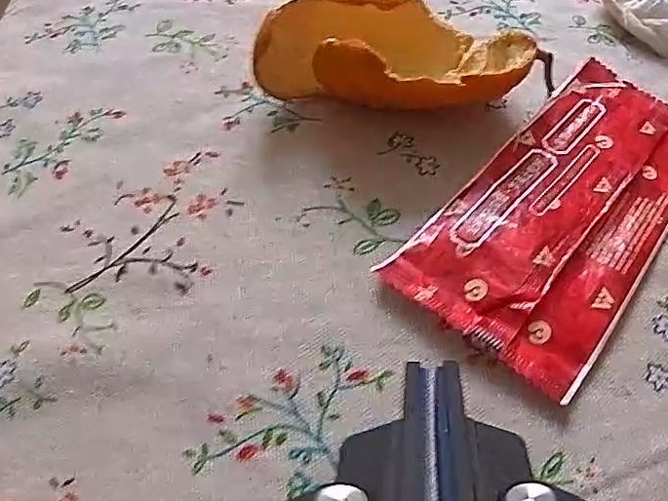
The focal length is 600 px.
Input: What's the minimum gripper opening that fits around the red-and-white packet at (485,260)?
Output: 43 mm.
